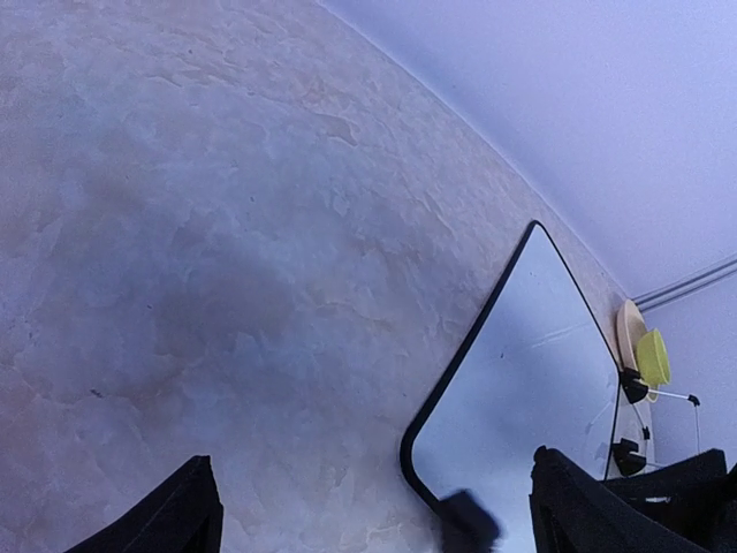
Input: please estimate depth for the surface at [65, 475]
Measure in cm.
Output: 12.1 centimeters
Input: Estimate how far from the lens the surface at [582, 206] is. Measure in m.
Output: 0.638 meters
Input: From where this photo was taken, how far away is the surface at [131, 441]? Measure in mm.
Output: 147 millimeters
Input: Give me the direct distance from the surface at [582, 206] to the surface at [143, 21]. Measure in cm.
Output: 68.0 centimeters
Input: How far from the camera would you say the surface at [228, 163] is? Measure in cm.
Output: 23.7 centimeters
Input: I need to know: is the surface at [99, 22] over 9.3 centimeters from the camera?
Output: yes
